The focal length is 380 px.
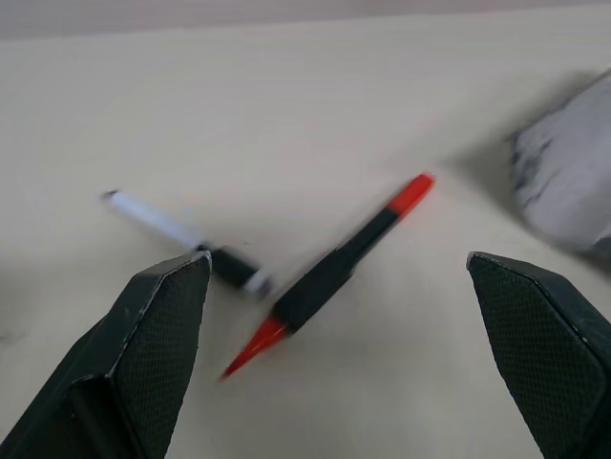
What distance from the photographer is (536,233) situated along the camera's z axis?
0.577 ft

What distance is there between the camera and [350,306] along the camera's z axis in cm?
15.7

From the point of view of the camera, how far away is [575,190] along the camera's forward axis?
0.190 m

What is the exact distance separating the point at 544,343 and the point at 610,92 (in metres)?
0.179

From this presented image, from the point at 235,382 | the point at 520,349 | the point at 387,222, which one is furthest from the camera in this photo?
the point at 387,222

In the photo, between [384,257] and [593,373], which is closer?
[593,373]

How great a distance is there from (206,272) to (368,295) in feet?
0.254

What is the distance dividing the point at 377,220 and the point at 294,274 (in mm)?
46

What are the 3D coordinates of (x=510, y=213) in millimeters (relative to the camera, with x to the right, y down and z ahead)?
(101, -9, 184)

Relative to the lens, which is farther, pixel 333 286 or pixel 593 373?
pixel 333 286

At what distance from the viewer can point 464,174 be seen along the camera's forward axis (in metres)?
0.203

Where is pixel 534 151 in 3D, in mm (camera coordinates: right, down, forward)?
(104, -37, 170)

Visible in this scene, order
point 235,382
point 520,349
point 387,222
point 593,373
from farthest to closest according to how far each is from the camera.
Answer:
point 387,222 → point 235,382 → point 520,349 → point 593,373

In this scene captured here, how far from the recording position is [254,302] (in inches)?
6.33

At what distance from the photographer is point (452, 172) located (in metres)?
0.204

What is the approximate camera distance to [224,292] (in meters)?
0.164

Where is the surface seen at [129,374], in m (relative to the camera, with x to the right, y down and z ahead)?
(-0.028, 0.023, 0.060)

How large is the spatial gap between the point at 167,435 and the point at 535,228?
0.582ft

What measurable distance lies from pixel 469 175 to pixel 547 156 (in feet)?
0.123

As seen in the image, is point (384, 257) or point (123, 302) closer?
point (123, 302)

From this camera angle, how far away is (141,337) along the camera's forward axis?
64 mm

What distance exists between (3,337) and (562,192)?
264mm

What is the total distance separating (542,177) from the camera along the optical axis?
0.177m
